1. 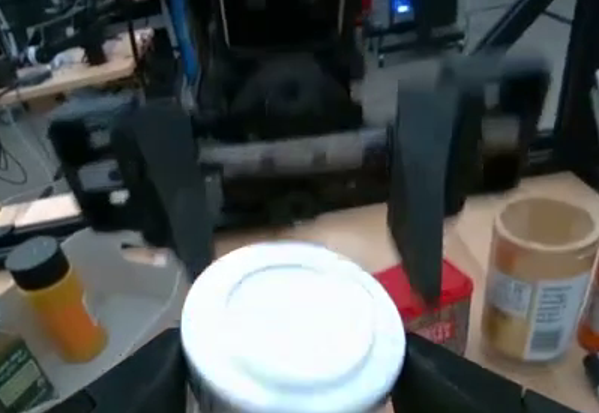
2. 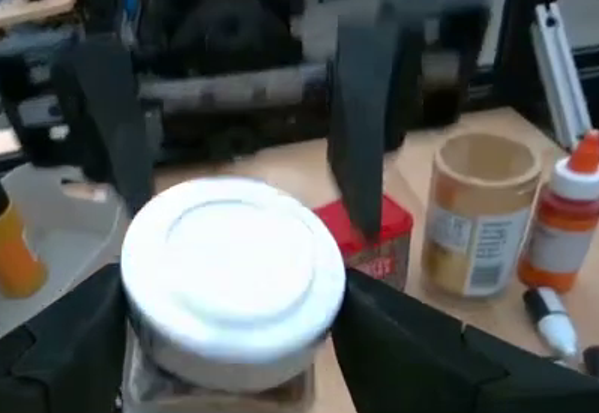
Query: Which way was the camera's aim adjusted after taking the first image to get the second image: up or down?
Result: Down.
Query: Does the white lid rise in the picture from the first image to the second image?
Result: Yes.
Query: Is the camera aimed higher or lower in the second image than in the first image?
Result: Lower.
